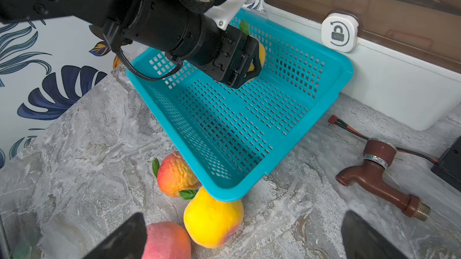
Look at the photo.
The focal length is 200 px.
How far are the pincers' tips from the teal basket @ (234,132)?
A) 0.563 meters B) 0.300 meters

B

How far laterally do the gripper fingers have to travel to be aligned with the brown tap?
A) 0.189 meters to the left B) 0.189 meters to the right

B

